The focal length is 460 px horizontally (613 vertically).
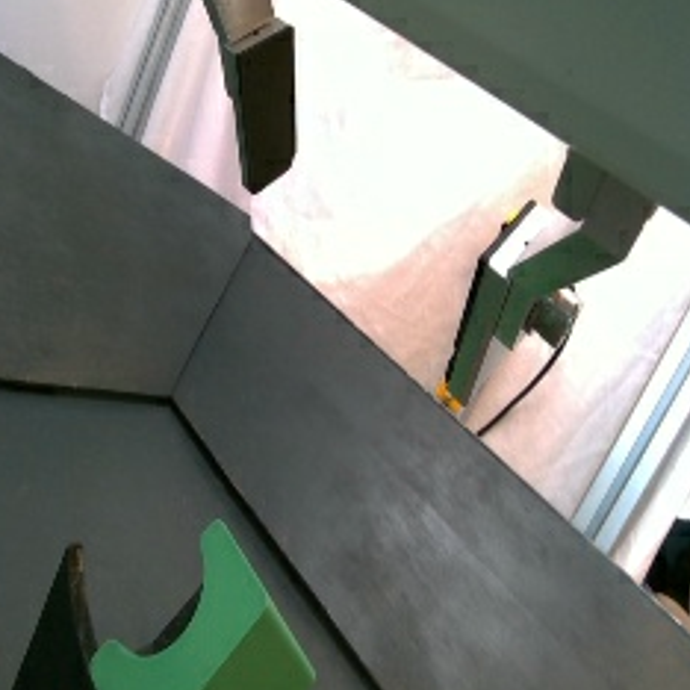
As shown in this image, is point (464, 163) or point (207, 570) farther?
point (464, 163)

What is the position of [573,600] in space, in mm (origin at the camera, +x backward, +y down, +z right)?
(-384, 158, 188)

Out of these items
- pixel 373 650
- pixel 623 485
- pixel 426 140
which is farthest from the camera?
pixel 426 140

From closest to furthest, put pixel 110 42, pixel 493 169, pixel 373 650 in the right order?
pixel 373 650 < pixel 493 169 < pixel 110 42

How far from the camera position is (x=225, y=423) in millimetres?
464

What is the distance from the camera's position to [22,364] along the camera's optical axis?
1.161 ft

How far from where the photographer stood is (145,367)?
1.498ft

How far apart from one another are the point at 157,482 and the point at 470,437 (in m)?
0.296

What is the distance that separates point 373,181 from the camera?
2.147 feet

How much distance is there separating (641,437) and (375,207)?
1.226 feet

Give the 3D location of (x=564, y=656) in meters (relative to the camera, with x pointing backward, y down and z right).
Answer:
(-0.360, 0.181, 0.170)

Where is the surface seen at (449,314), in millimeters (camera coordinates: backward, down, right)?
(-576, -29, 129)

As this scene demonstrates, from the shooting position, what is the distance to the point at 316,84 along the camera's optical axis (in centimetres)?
73.4

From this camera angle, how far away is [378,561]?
0.392 metres

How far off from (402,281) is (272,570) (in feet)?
1.067

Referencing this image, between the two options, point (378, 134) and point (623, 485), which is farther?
point (378, 134)

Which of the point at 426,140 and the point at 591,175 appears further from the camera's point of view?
the point at 426,140

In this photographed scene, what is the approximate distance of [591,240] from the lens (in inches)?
3.41

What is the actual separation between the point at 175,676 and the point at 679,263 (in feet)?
1.794

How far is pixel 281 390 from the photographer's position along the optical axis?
0.489m

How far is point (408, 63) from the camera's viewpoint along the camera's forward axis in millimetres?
664

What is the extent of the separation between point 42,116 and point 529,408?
53.8 centimetres

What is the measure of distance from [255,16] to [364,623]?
1.099 feet
